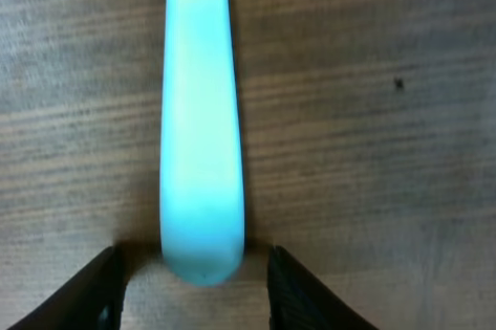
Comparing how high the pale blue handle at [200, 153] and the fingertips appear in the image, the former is higher.
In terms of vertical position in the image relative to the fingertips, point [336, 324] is further down.
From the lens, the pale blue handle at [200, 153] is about 85 mm away.
